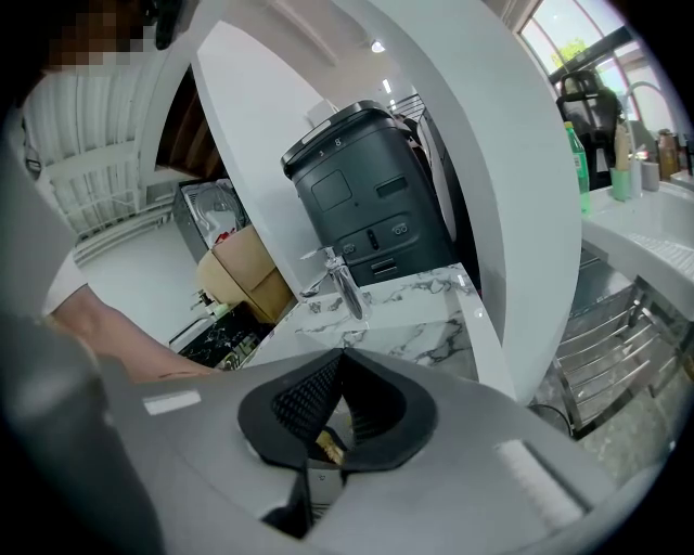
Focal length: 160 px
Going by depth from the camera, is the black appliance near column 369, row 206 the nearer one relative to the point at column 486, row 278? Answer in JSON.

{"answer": false}

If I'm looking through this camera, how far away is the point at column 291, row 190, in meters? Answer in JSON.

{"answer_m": 0.903}

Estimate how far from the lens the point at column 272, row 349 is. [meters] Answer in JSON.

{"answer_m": 0.356}

